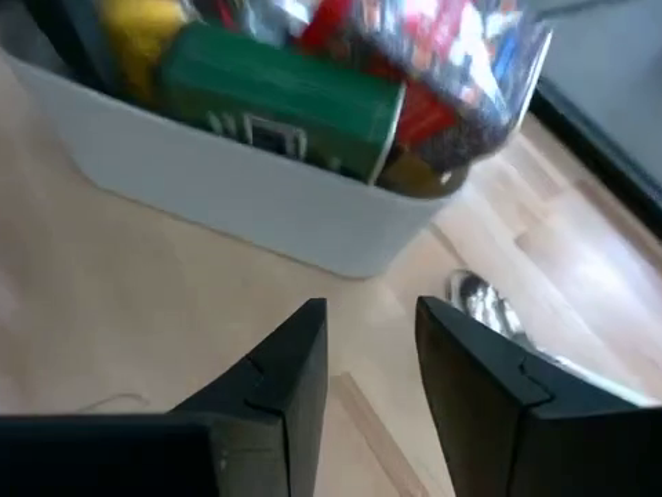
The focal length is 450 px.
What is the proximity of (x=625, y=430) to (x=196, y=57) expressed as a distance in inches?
5.81

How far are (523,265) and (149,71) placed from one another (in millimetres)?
216

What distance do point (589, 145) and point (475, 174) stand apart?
0.301 ft

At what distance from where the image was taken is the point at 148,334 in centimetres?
20.2

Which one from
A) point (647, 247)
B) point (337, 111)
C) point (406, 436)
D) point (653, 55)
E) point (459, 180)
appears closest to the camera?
point (337, 111)

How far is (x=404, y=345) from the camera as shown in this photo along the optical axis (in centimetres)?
22.3

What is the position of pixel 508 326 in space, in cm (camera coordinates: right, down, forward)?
(9.5, 4.2, 23.8)

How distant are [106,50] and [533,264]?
23.8 centimetres

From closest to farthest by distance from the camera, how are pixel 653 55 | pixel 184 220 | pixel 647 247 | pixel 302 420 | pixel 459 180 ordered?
pixel 302 420, pixel 459 180, pixel 184 220, pixel 647 247, pixel 653 55

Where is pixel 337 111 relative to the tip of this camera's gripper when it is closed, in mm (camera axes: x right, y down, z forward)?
(-11, -62, 34)

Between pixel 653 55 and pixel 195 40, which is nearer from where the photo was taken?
pixel 195 40

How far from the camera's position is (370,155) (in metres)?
0.149

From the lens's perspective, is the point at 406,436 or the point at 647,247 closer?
the point at 406,436

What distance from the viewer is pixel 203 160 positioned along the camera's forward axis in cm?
17.9

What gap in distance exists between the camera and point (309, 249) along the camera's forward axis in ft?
0.719

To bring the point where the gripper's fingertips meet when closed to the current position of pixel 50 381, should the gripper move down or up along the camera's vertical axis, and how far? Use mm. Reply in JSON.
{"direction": "down", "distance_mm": 37}

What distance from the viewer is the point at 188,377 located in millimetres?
197

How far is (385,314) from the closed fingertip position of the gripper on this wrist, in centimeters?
12.2

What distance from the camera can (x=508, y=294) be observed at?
0.815 feet

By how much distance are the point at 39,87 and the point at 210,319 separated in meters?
0.115

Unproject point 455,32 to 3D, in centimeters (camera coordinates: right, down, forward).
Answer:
(4.5, -7.8, 15.9)

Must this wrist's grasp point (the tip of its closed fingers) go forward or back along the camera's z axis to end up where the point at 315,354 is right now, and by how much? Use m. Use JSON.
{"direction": "back", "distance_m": 0.030}

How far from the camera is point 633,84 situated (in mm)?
1876

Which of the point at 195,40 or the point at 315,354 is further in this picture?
the point at 195,40

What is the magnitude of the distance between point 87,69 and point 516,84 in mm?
156

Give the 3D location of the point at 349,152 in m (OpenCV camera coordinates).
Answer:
(0.006, -0.032, 0.151)

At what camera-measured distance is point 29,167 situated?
0.754 feet
